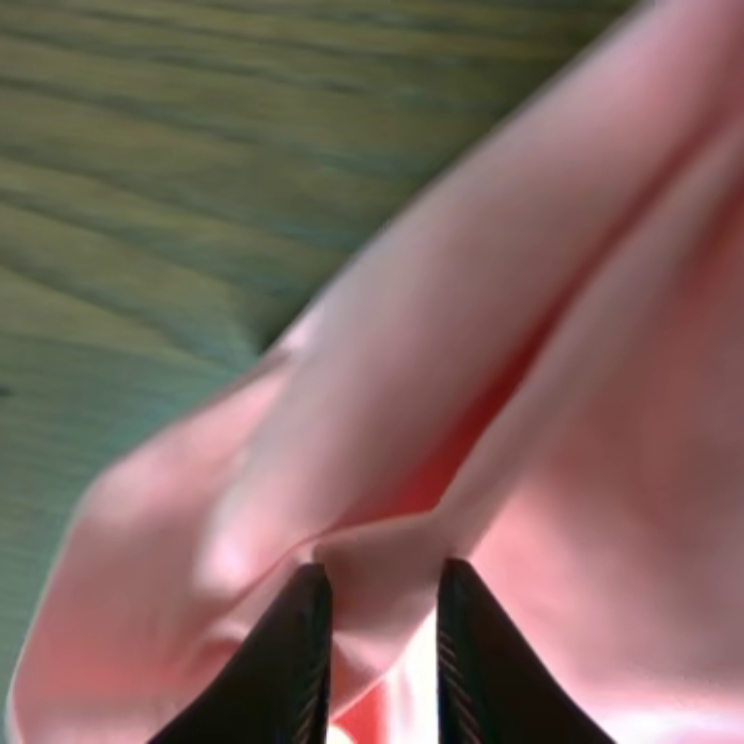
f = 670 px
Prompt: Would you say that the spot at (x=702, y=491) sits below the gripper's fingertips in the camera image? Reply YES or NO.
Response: NO

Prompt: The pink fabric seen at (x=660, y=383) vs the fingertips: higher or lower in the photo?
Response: higher

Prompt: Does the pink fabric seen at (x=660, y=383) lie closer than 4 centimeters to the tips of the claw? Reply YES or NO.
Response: NO

